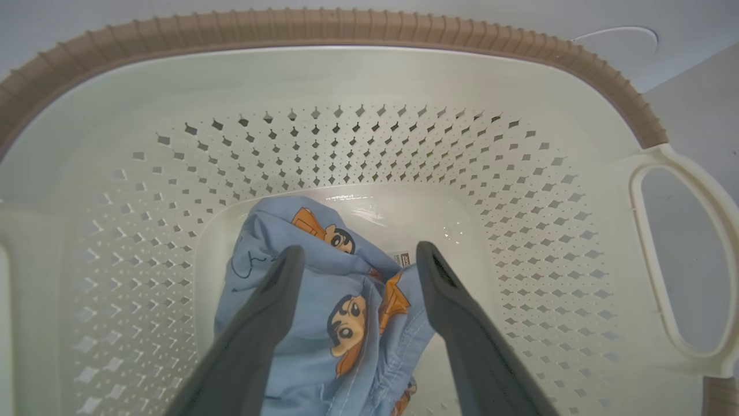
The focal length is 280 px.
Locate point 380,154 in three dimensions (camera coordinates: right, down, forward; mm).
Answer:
(9, -32, 200)

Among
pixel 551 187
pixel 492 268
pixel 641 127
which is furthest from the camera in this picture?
pixel 492 268

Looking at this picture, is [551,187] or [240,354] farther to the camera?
[551,187]

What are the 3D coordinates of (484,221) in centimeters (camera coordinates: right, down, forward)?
(9.8, 1.8, 24.2)

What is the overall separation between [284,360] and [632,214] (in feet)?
0.64

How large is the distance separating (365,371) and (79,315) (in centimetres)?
13.5

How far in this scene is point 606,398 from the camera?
6.05 inches

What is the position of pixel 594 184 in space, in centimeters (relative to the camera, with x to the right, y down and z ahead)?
(12.9, -0.9, 15.9)

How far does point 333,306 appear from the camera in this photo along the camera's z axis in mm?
156

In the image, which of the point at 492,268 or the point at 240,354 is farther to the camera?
the point at 492,268

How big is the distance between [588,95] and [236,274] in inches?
8.32

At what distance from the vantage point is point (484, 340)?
0.212 feet

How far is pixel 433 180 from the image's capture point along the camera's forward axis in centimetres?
24.9

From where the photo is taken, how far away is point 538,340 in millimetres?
202

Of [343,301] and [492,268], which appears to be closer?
[343,301]

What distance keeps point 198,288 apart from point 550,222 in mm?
246

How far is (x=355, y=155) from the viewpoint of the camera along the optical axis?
193 millimetres

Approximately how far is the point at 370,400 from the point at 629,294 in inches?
6.00

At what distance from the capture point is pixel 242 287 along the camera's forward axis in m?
0.16

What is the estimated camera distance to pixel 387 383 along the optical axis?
6.17 inches

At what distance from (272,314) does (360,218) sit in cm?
16.3

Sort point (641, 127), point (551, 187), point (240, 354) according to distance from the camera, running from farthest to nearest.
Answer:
point (551, 187)
point (641, 127)
point (240, 354)

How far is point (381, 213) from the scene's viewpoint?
9.62 inches
